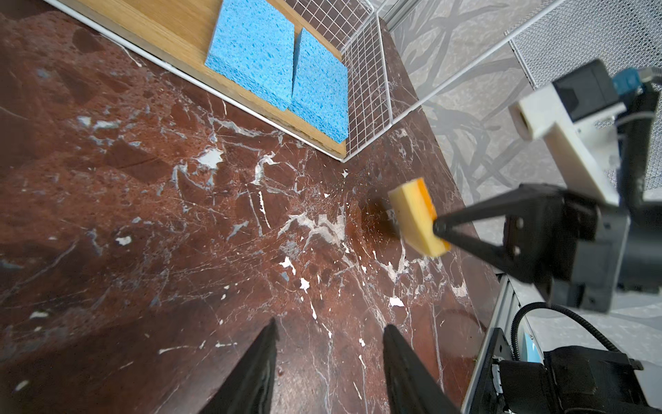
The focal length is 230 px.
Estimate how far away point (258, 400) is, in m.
0.077
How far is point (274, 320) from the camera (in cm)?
17.7
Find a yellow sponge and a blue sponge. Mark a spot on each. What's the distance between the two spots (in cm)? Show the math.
Yellow sponge: pixel (410, 197), depth ≈ 22.4 cm
Blue sponge: pixel (251, 48), depth ≈ 21.8 cm
Gap across the image ≈ 20.0 cm
Depth gap = 22.4 − 21.8 = 0.6 cm
Distance = √(gap across the image² + depth gap²) = √(20.0² + 0.6²) = 20.0 cm
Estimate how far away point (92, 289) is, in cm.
12.0
